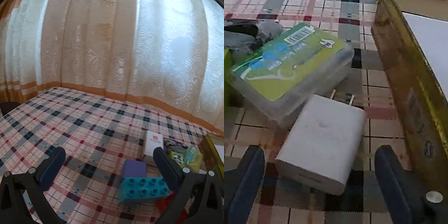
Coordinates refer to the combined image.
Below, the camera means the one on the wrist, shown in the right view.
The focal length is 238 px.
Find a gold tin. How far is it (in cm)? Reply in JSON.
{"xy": [420, 101], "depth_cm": 12.3}
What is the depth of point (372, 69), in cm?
18.5
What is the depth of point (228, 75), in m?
0.142
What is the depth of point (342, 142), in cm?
11.8
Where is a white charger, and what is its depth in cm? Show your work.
Pixel: (322, 141)
Endpoints: (306, 185), (335, 100)
Apparent span = √((335 − 306)² + (185 − 100)²) = 90 px
Actual span ≈ 4.9 cm
Depth = focal length × actual span ÷ apparent span = 238 × 4.9 ÷ 90 = 13.0 cm
